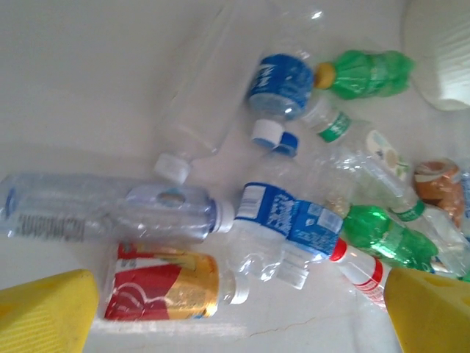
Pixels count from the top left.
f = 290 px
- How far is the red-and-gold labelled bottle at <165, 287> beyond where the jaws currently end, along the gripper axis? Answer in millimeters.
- Something like 98 millimeters.
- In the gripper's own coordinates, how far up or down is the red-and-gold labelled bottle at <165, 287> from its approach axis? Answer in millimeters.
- Move the gripper 106 millimeters down.
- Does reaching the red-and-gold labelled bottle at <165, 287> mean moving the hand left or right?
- Left.
